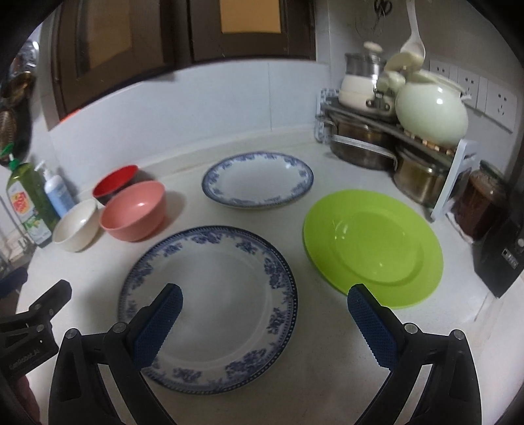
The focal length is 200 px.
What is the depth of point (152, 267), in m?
0.236
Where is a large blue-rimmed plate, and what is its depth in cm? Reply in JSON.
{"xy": [235, 322], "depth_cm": 19.1}
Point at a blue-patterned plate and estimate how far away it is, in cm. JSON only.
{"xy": [253, 179], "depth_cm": 39.7}
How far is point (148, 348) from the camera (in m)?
0.063
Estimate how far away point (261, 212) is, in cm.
32.0
